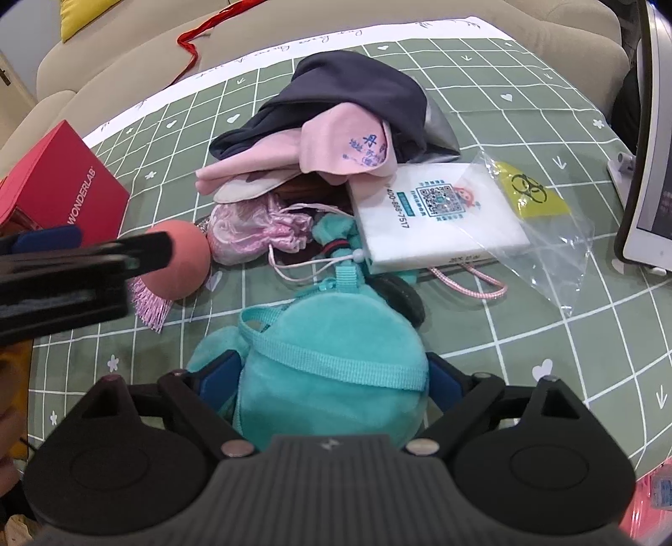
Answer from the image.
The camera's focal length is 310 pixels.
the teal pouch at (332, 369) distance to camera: 0.12 metres
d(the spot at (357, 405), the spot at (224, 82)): 0.43 metres
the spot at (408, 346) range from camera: 0.12 metres
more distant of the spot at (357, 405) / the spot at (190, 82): the spot at (190, 82)
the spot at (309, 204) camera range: 0.19 metres
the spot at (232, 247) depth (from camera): 0.19 metres
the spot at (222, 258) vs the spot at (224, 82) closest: the spot at (222, 258)
